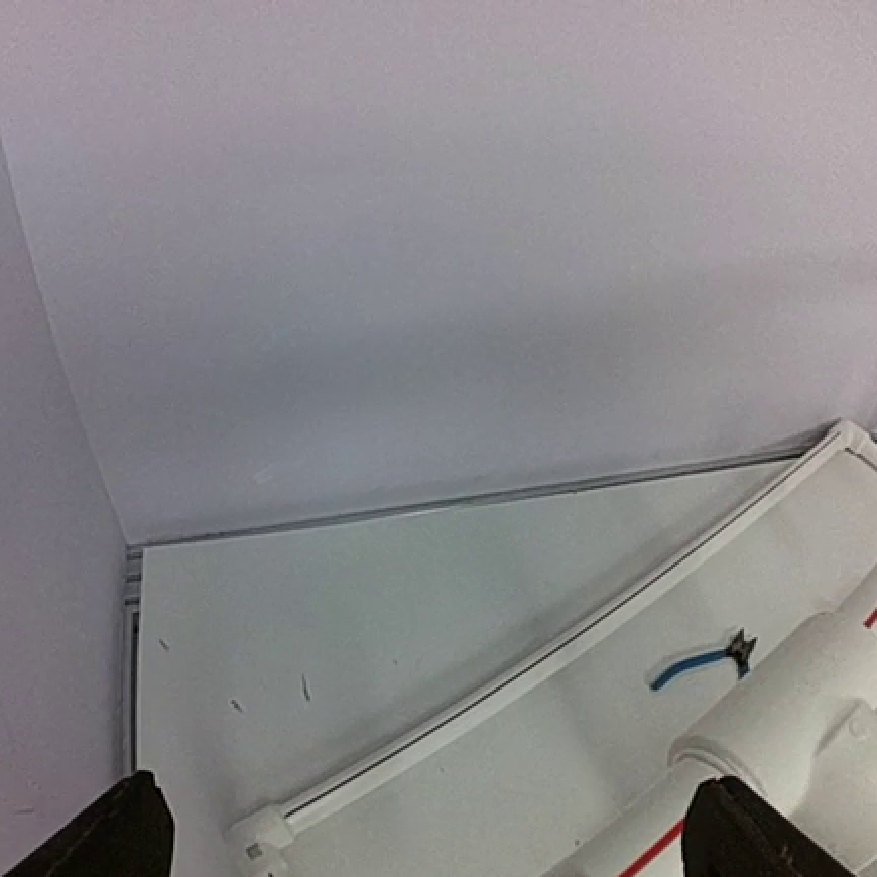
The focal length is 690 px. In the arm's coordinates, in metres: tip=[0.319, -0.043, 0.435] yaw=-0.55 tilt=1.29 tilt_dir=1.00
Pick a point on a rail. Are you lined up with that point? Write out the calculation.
Rail: at (817, 696)
Where the gripper would land, going straight down: below the image
Gap right in the image ≈ 0.097 m
Gap up in the image ≈ 0.038 m
Image right, in the arm's axes = (cos(yaw), sin(yaw)) = (cos(-0.55), sin(-0.55)) = (0.853, -0.523)
Image up, in the arm's axes = (-sin(yaw), cos(yaw)) = (0.523, 0.853)
Move = gap right × image right + gap up × image up = 0.097 × (0.853, -0.523) + 0.038 × (0.523, 0.853) = (0.103, -0.018) m
Target = tip + move = (0.319, -0.043) + (0.103, -0.018) = (0.422, -0.061) m
Distance to move = √(0.103² + (-0.018)²) = 0.105 m
Lined up (within 0.02 m)? 0.105 ≥ 0.02, so no
